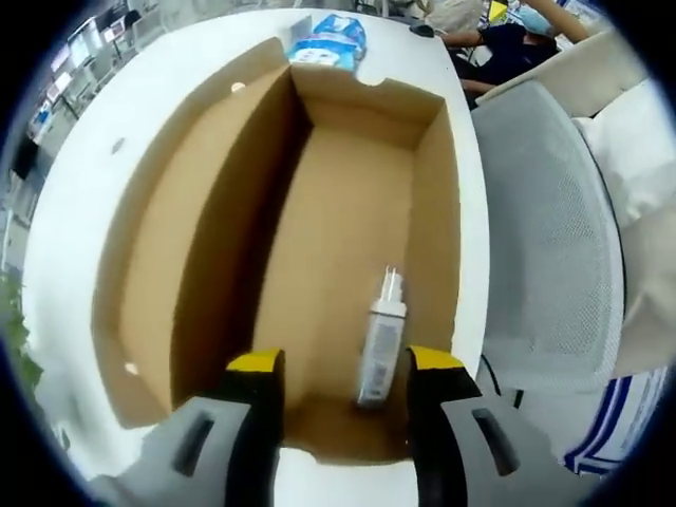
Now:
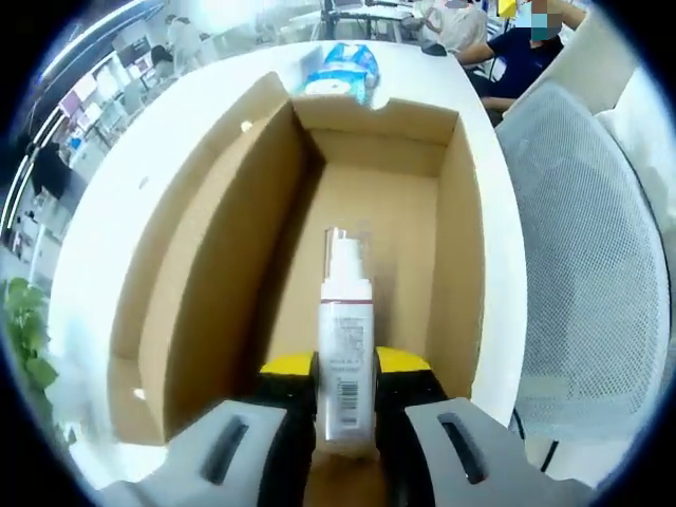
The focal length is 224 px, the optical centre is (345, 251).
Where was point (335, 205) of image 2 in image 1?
[320, 170]
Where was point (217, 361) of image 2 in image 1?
[213, 325]
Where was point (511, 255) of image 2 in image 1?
[478, 229]
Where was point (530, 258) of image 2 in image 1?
[494, 233]
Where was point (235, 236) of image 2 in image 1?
[232, 197]
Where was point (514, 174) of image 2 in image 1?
[486, 158]
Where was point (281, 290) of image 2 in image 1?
[269, 251]
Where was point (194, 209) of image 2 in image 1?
[176, 171]
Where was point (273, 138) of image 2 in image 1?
[270, 103]
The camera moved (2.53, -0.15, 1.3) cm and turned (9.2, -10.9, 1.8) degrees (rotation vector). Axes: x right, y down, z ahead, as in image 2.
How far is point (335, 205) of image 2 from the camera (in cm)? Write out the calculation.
Match in image 1: (320, 170)
Lens distortion: small
Without the rotation = (320, 170) rotated by (-9.2, 10.9, -1.8) degrees = (361, 209)
Parallax in x = 361 − 335 = 26 px
Pixels from centre = 361 − 345 = 16 px
Depth = (focal length × move right − pixels from centre × move ahead) / parallax = (224 × 2.53 − 16 × 1.3) / 26 = (566.72 − 20.8) / 26 = 545.92 / 26 = 21.0 cm
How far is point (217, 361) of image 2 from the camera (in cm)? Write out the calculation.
Match in image 1: (213, 325)
Lens distortion: too large to triangulate
Depth ≈ 12.5 cm
